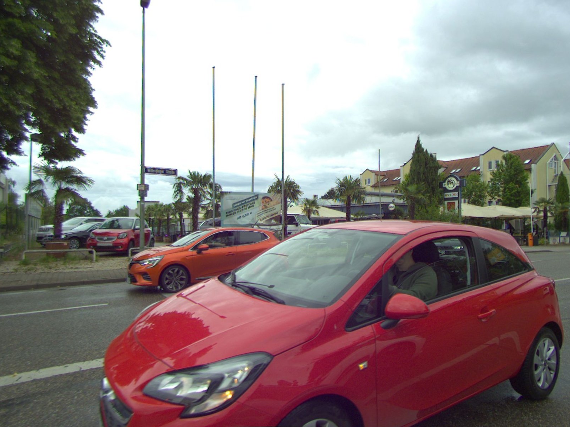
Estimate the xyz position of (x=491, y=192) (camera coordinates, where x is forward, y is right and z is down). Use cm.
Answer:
(5825, 3370, -327)

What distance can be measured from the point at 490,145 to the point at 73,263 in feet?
209

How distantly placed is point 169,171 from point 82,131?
257 inches

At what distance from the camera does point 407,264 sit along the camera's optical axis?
112 inches

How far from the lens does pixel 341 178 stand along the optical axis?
18.9 metres

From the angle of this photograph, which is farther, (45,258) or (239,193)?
(239,193)

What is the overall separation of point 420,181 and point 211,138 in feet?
54.1

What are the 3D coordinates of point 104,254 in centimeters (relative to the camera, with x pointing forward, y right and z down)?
(1287, -675, 148)

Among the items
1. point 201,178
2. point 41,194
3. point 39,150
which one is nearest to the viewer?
point 41,194

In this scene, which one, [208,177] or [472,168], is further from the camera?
[472,168]

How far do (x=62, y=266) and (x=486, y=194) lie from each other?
2485 inches

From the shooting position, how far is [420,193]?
21.1m

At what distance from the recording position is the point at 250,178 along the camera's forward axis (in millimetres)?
15048

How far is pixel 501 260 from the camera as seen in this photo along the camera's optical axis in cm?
337

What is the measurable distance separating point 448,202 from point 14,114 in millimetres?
23169

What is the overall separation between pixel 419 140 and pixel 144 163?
66.4ft

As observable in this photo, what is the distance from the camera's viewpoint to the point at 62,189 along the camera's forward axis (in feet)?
37.7

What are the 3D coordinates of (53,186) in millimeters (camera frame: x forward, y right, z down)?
(11859, -7975, -890)

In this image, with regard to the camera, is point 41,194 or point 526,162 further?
point 526,162

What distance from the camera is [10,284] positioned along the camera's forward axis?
8.25 meters

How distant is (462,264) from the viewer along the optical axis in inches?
132

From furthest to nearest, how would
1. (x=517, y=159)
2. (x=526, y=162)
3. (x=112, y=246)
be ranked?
(x=526, y=162) → (x=517, y=159) → (x=112, y=246)

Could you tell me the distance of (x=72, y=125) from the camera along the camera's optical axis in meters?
15.2
